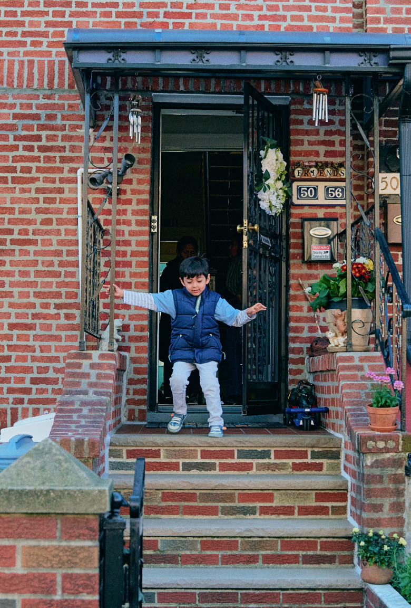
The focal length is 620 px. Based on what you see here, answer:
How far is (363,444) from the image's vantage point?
382cm

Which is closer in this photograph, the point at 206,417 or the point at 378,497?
the point at 378,497

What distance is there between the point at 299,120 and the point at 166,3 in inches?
63.2

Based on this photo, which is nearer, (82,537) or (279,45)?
(82,537)

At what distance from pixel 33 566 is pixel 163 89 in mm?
4580

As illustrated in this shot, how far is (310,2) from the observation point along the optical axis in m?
5.71

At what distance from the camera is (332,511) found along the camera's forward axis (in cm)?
416

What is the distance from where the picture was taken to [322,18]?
18.7 ft

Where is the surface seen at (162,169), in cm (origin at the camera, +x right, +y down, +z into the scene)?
(-66, -206, 950)

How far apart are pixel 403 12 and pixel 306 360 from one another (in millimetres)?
3288

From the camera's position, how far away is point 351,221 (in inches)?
223

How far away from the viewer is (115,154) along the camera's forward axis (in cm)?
468

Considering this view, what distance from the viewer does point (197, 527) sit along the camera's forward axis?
3.91 m

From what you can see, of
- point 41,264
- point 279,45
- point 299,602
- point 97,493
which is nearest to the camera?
point 97,493

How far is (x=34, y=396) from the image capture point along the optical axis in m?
5.38

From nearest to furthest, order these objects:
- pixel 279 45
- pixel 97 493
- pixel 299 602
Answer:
pixel 97 493 < pixel 299 602 < pixel 279 45

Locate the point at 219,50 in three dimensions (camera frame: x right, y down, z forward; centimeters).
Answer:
(11, -186, 455)

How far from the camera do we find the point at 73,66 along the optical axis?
4.54 metres

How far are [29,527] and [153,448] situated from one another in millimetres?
2366

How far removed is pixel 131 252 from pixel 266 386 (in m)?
1.69

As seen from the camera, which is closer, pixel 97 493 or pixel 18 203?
pixel 97 493

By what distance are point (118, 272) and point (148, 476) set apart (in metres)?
2.02

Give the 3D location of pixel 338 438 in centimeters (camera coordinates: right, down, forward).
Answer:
(94, 96, 441)
